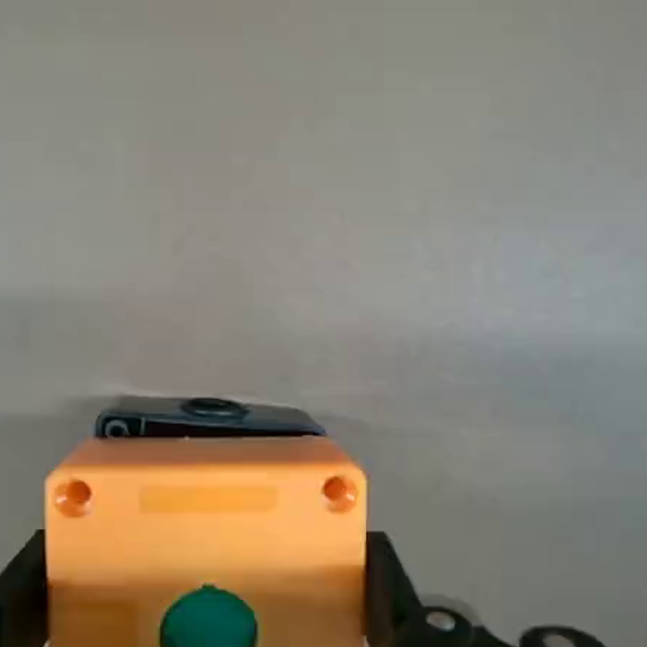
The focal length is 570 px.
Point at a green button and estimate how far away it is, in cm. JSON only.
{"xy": [208, 628], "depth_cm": 12.6}
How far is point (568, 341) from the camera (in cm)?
20.4
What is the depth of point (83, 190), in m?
0.190
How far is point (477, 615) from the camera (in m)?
0.210
